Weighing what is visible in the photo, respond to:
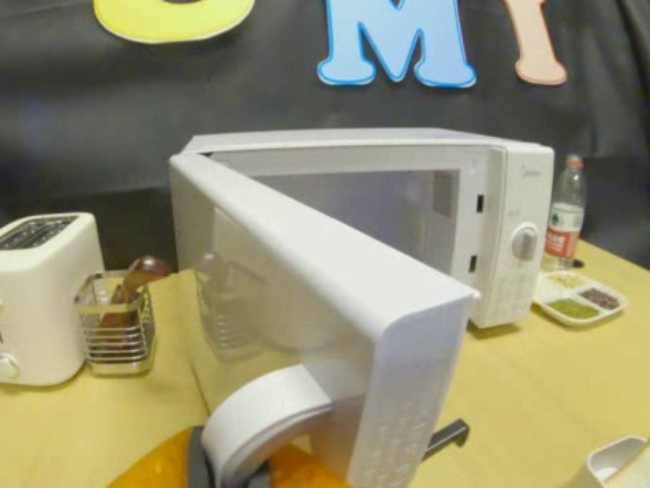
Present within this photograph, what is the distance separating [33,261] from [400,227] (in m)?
0.464

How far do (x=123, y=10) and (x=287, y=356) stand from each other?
0.777 m

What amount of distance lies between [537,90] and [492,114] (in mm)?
179

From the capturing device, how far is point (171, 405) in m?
0.405

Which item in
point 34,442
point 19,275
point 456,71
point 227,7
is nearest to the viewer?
point 34,442

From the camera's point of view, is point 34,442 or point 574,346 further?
point 574,346

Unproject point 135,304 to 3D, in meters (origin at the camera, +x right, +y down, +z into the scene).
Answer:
(-0.201, 0.076, 0.435)

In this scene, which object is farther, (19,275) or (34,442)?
(19,275)

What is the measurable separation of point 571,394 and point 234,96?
0.730 metres

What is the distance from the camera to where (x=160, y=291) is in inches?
26.12

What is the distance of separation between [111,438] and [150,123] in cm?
58.0

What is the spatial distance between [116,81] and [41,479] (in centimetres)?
69.1

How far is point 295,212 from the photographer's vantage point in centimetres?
17.5

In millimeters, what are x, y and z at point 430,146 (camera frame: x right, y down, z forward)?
(116, -113, 443)

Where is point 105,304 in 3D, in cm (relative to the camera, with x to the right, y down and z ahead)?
(-25.3, 8.3, 46.0)

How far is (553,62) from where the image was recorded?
0.924m

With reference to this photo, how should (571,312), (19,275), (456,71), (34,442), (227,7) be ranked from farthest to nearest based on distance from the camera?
(456,71) → (227,7) → (571,312) → (19,275) → (34,442)

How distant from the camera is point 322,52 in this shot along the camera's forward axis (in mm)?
758

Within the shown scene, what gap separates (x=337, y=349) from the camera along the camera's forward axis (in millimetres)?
108

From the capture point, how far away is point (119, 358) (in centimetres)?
44.6

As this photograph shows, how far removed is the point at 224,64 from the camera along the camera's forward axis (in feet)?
2.313

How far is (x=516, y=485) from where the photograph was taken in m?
0.296

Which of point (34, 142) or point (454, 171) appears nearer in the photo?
point (454, 171)
